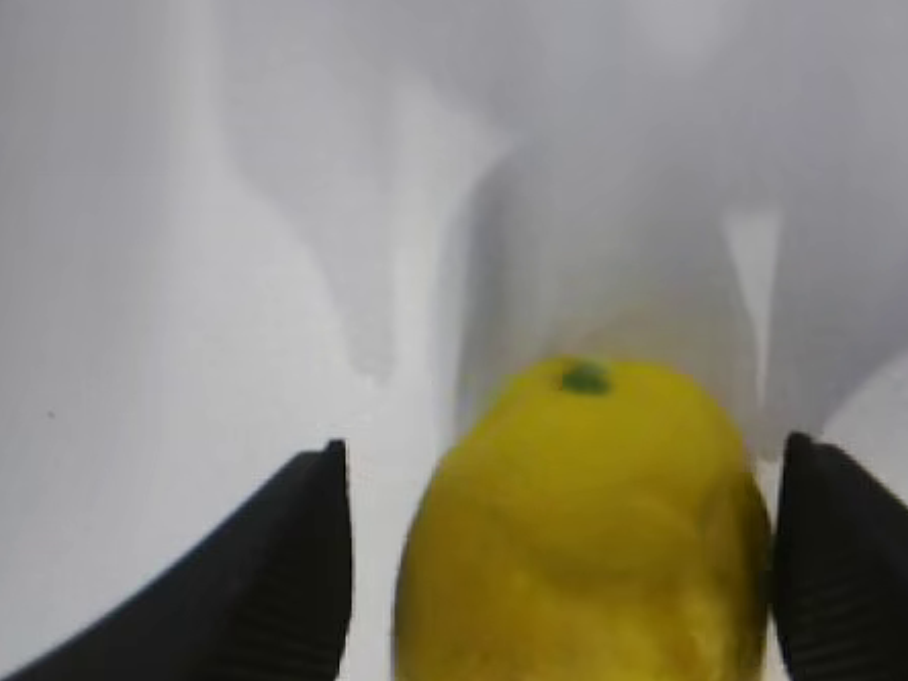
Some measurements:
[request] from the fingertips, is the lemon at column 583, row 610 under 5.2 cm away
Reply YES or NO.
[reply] YES
